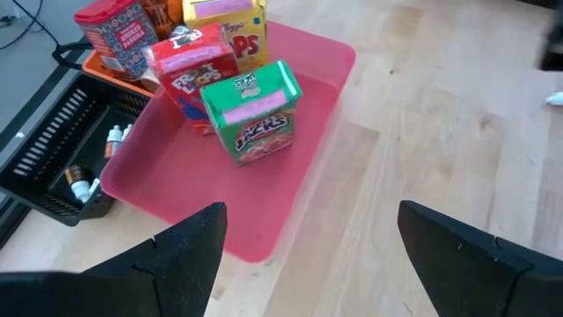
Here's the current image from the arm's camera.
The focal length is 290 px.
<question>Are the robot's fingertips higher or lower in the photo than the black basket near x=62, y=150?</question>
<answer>lower</answer>
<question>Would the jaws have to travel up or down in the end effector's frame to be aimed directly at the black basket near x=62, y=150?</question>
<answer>down</answer>
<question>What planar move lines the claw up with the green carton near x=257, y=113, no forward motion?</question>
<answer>left: 0.033 meters and up: 0.012 meters</answer>
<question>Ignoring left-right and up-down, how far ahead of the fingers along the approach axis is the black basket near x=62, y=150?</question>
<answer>0.227 meters</answer>
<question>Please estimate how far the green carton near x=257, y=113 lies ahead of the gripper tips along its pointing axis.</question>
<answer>0.140 meters</answer>
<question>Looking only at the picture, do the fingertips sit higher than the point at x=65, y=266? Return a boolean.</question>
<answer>true</answer>
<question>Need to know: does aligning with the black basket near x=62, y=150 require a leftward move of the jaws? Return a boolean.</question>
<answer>true</answer>
